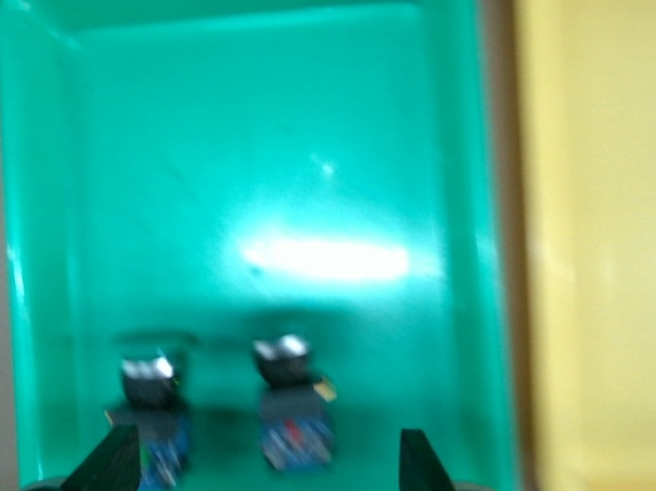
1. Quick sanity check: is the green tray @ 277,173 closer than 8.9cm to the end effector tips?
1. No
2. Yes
1.
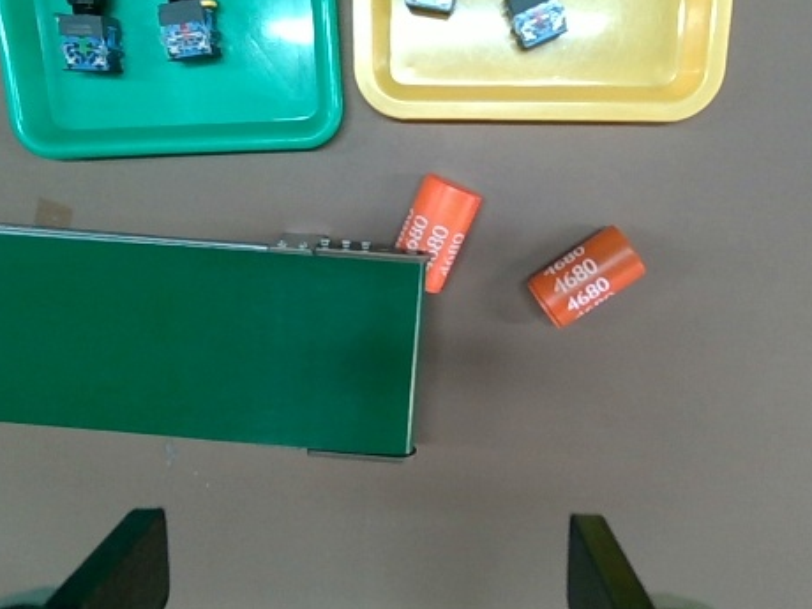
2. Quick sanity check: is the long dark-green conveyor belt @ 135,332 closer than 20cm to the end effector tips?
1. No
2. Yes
1.
